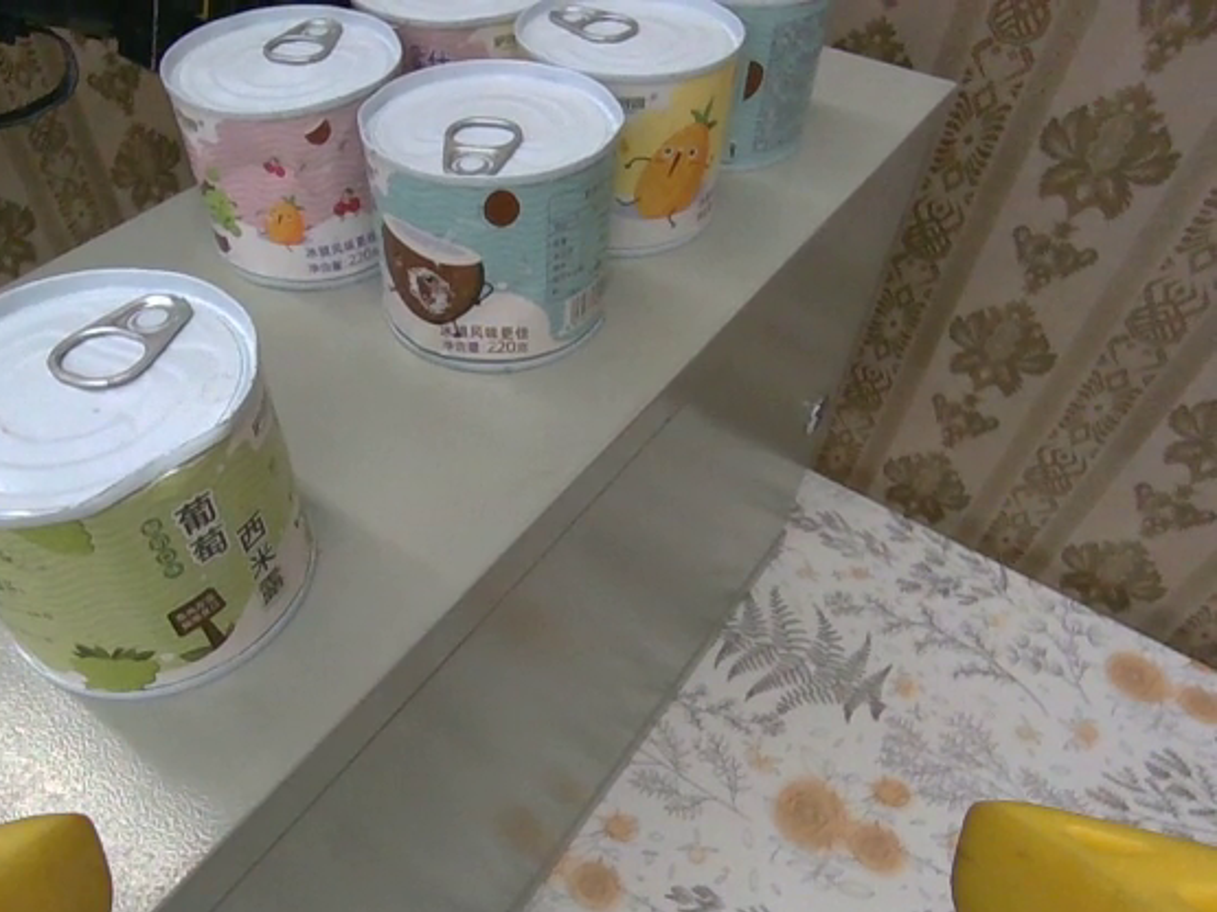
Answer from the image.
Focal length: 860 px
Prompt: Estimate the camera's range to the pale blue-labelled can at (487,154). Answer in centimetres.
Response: 22.9 cm

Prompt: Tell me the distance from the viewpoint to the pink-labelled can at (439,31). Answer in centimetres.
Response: 29.0 cm

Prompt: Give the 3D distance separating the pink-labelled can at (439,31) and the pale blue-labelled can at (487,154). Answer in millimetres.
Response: 93 mm

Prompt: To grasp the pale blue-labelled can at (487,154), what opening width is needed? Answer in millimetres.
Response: 66 mm

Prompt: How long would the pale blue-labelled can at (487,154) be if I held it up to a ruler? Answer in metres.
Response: 0.095 m

